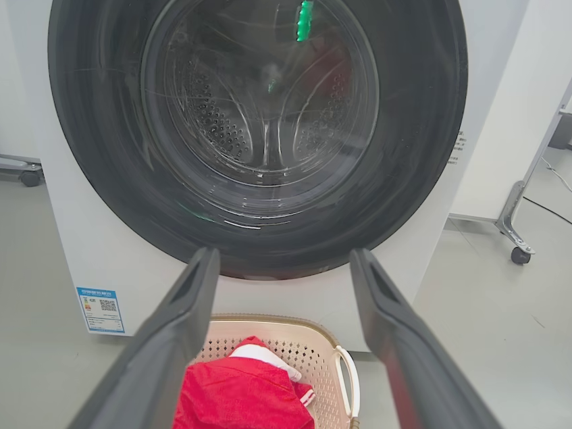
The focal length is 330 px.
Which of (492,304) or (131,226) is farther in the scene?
(492,304)

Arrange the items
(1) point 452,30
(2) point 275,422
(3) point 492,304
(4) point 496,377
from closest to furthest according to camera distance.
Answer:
(1) point 452,30 < (2) point 275,422 < (4) point 496,377 < (3) point 492,304

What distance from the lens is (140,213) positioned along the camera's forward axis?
0.445 metres

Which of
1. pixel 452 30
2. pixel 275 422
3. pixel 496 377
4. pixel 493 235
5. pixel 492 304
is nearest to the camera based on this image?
pixel 452 30

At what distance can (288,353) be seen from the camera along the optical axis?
1.774 ft

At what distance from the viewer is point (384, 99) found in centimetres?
40.1

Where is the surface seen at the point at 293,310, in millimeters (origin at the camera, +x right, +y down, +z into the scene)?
(13, 165, 559)

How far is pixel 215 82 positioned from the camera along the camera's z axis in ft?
1.449

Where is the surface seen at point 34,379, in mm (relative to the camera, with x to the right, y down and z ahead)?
(-412, 271, 523)

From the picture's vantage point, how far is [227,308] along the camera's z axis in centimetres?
55.1

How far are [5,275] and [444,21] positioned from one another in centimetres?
93.8

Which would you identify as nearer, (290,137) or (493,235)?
(290,137)

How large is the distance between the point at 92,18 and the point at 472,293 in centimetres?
98.9

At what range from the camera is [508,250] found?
1129mm

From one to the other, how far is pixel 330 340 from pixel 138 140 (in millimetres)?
391

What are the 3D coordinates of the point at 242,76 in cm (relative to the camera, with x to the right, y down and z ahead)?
(-5.7, -18.0, 43.9)

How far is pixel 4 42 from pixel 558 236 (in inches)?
79.03

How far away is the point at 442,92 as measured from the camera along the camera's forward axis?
36.4 centimetres

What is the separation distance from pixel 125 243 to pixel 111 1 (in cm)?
31.4

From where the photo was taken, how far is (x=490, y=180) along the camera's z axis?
107.8 cm

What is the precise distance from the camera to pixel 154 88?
422mm

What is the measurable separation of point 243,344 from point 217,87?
1.235 ft

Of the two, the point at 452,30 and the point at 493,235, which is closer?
the point at 452,30
